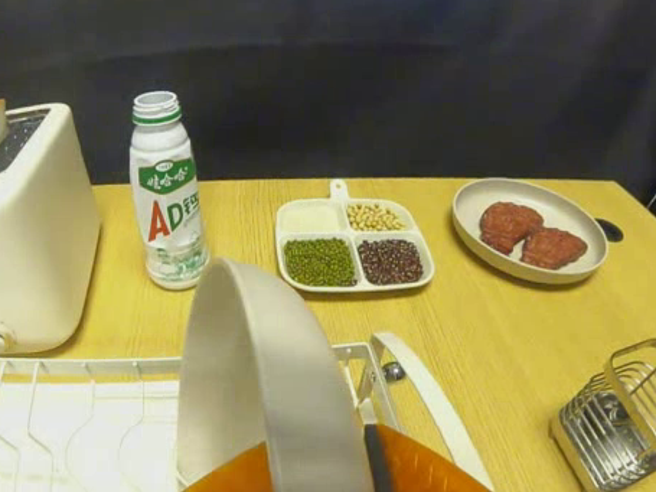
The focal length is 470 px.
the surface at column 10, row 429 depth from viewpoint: 258 mm
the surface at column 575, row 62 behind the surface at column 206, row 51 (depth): 135 mm
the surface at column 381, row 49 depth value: 663 mm
